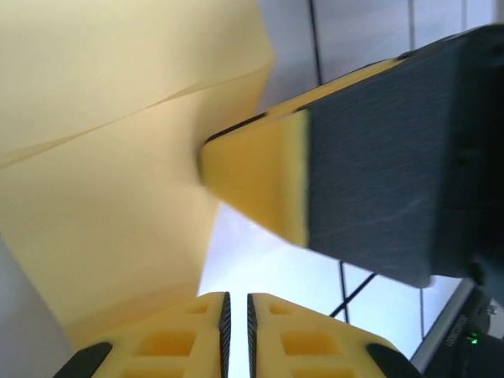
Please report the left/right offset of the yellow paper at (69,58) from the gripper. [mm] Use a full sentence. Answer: The lateral move that lines the hand up with the yellow paper at (69,58) is 42mm to the left.
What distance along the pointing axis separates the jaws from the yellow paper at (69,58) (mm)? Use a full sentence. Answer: The axial distance from the jaws to the yellow paper at (69,58) is 17mm.
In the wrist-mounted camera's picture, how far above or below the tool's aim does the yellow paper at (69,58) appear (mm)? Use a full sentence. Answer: The tool-frame vertical offset from the gripper line to the yellow paper at (69,58) comes out to 65mm up.
